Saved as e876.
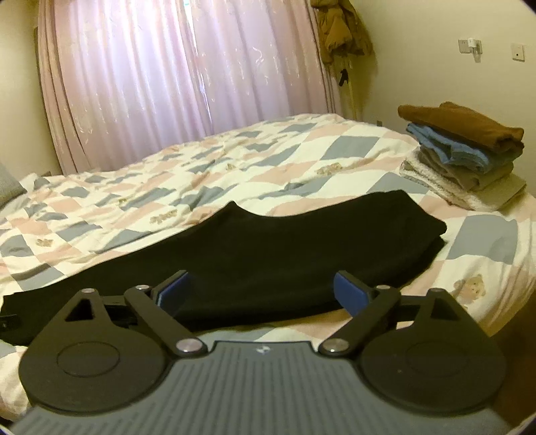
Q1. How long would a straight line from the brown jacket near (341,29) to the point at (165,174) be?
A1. Approximately 169.1 cm.

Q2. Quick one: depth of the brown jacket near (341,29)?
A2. Approximately 147.6 cm.

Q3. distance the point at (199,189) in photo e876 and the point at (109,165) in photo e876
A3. Approximately 167.7 cm.

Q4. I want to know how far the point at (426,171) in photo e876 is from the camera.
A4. Approximately 49.4 cm.

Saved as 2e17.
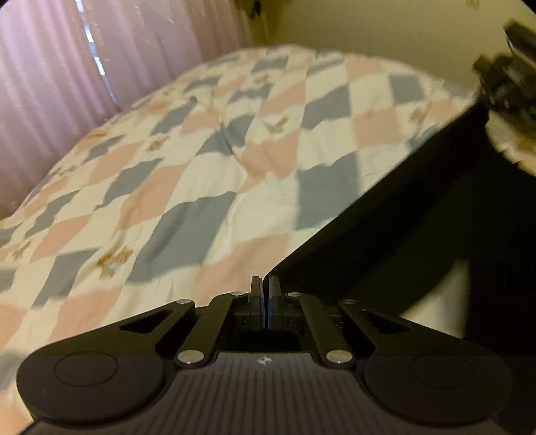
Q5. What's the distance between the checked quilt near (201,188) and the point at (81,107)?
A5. Approximately 131.0 cm.

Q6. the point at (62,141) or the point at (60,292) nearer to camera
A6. The point at (60,292).

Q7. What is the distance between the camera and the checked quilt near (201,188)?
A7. Approximately 42.8 cm.

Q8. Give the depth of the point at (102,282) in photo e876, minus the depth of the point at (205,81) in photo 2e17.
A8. -46.5 cm.

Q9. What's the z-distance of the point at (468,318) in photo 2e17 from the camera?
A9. Approximately 20.6 cm.

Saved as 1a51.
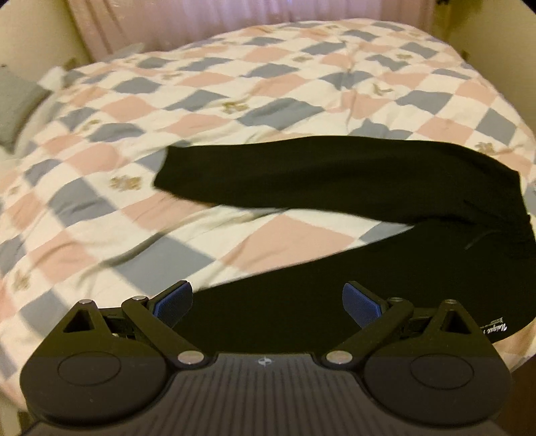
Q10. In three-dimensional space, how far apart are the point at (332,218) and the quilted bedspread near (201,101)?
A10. Approximately 53.1 cm.

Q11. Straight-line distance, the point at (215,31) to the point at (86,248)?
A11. Approximately 168.7 cm.

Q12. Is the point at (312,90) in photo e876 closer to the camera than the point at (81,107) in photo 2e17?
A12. No.

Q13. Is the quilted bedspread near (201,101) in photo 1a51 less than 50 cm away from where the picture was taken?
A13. No.

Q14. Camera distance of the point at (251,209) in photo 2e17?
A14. Approximately 37.5 cm.

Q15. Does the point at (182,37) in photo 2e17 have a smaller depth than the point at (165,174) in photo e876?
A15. No.

